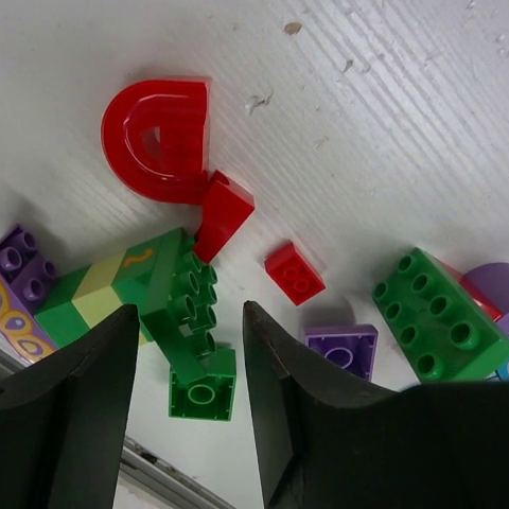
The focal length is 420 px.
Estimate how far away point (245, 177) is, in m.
0.174
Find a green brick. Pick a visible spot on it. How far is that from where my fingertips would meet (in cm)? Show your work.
Where the fingertips would meet: at (189, 311), depth ~ 14.9 cm
Green brick: at (449, 339), depth ~ 14.2 cm
Forward = object depth - fingertip depth = 14.2 - 14.9 = -0.7 cm
Right of the fingertips ~ 8.9 cm
Down from the fingertips ~ 0.9 cm
Straight-line distance = sqrt(forward**2 + right**2 + down**2) = sqrt((-0.7)**2 + 8.9**2 + 0.9**2) = 9.0 cm
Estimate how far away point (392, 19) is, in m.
0.145
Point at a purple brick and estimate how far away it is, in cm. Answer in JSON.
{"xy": [349, 347], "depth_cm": 18.8}
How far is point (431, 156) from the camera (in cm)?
16.7
